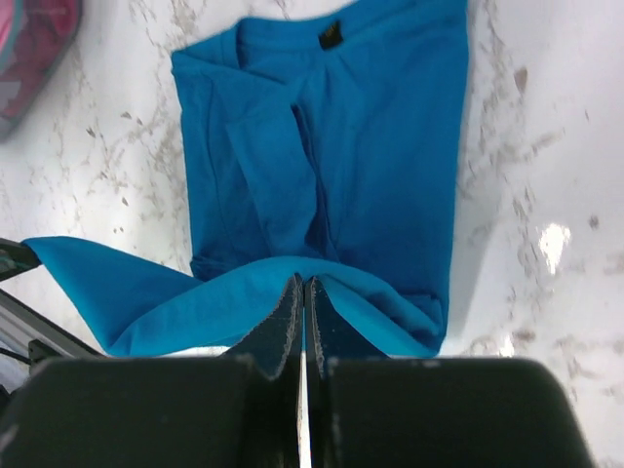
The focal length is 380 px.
Which is at less depth: the spot at x=34, y=77 or the spot at x=518, y=65? Reply in plain English.
The spot at x=518, y=65, it seems.
Which one's nearer, the spot at x=77, y=47 or the spot at x=598, y=246? Reply in plain English.
I'd say the spot at x=598, y=246.
Determine the distance from the spot at x=518, y=65 to the spot at x=34, y=77. Round it. Reply in plain English.
They're about 47 centimeters apart.
Depth to the spot at x=427, y=150, please. Round it. Reply in plain English.
Its depth is about 25 centimeters.
Q: distance between the spot at x=77, y=47 and the spot at x=526, y=104? Round it. Reply in plain English.
Looks like 44 centimeters.
Let me know the depth of the spot at x=151, y=254. Round it. Reply in plain English.
Somewhere near 41 centimeters.
From where this photo was taken, how far away is the spot at x=526, y=104? Round it. Reply in plain English.
I'd say 23 centimeters.
How much distance lies between the spot at x=151, y=254 and the spot at x=427, y=150, point to point? Round it. Reply in plain English.
Roughly 31 centimeters in a straight line.
